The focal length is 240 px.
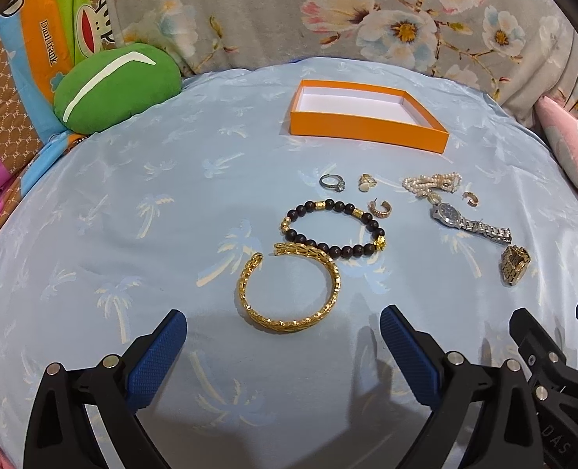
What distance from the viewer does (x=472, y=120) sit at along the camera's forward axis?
0.357 m

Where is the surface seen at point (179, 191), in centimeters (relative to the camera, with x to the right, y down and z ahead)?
(-10.3, -4.1, 20.8)

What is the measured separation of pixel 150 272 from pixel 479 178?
359 millimetres

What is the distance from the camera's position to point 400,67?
0.460 meters

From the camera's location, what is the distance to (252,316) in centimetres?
12.3

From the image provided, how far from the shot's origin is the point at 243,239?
0.543 ft

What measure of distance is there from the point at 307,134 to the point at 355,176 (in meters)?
0.099

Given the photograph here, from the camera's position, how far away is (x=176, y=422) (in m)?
0.084

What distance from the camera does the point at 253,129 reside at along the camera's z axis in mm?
299

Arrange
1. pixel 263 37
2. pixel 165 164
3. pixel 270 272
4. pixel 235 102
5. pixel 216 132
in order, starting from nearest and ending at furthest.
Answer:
pixel 270 272, pixel 165 164, pixel 216 132, pixel 235 102, pixel 263 37

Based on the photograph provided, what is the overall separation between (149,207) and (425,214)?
0.244 m

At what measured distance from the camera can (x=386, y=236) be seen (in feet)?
0.543

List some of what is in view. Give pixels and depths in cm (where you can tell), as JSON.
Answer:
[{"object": "pearl strand", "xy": [434, 183]}, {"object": "small gold ring", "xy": [367, 181]}, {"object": "silver watch", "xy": [469, 222], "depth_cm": 16.9}, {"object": "silver ring", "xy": [333, 182]}, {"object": "dark beaded bracelet", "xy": [334, 230]}, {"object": "pale blue palm-print bedspread", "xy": [125, 228], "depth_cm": 17.7}]

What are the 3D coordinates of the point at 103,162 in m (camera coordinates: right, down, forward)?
(-0.279, -0.112, 0.273)

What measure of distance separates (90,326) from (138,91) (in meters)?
0.550

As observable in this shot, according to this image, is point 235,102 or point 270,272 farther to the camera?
point 235,102

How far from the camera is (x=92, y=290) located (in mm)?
133

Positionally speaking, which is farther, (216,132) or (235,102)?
(235,102)
